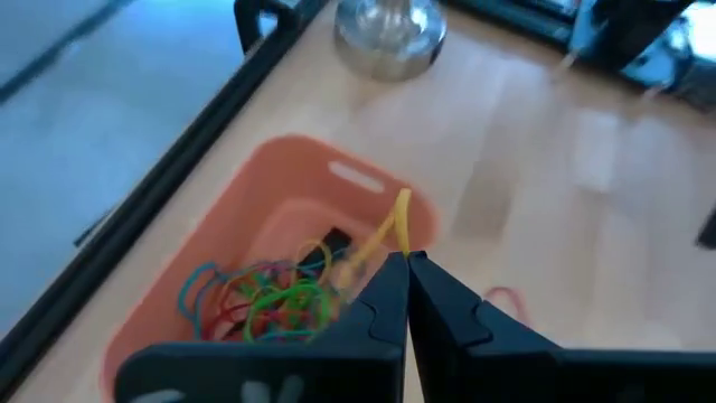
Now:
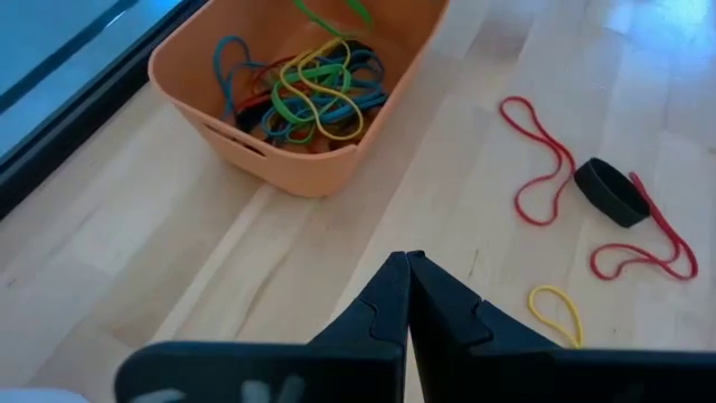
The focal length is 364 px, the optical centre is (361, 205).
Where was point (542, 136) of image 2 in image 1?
hidden
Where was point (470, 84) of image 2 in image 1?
[454, 270]
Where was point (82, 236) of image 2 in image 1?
out of view
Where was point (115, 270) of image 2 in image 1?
out of view
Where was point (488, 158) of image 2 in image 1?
hidden
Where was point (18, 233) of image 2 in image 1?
out of view
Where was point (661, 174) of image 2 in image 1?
hidden
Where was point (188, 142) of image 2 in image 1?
hidden
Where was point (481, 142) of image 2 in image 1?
hidden
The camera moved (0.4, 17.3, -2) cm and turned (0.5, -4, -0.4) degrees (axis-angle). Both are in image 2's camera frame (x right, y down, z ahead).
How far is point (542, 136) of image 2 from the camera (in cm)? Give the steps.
In image 1: hidden, so can't triangulate
Depth by eye ≈ 31.3 cm
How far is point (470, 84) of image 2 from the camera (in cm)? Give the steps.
In image 1: (454, 270)
Lens distortion: small
Without the rotation = (454, 270) rotated by (-0.5, 4, 0.4) degrees = (481, 275)
Shift in y = 275 − 84 = 191 px
Pixels from centre = 275 − 205 = 70 px
Depth = (focal length × move down − pixels from centre × move ahead) ÷ shift = (364 × 17.3 − 70 × (-2)) ÷ 191 = (6297.2 − (-140)) ÷ 191 = 6437.2 ÷ 191 = 33.7 cm
